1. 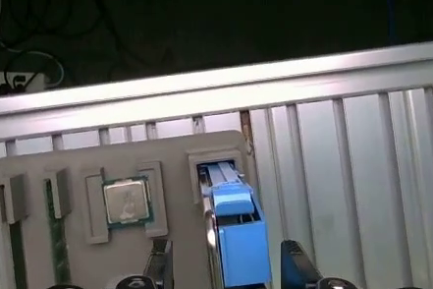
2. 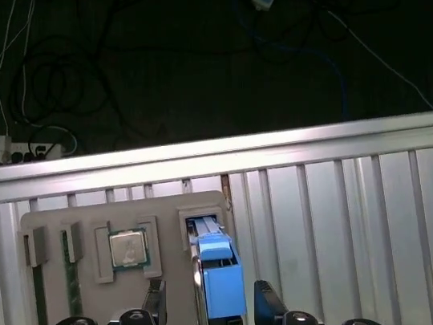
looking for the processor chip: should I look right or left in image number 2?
left
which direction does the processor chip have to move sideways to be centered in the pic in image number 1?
right
